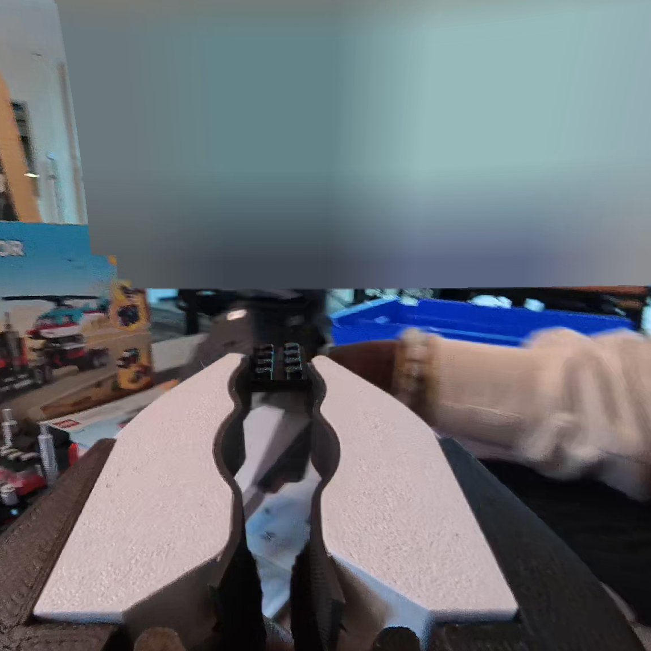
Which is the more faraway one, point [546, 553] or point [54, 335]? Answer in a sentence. Point [54, 335] is more distant.
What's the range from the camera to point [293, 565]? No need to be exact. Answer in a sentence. The depth is 24 centimetres.
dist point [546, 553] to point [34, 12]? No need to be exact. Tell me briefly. About 573 centimetres.
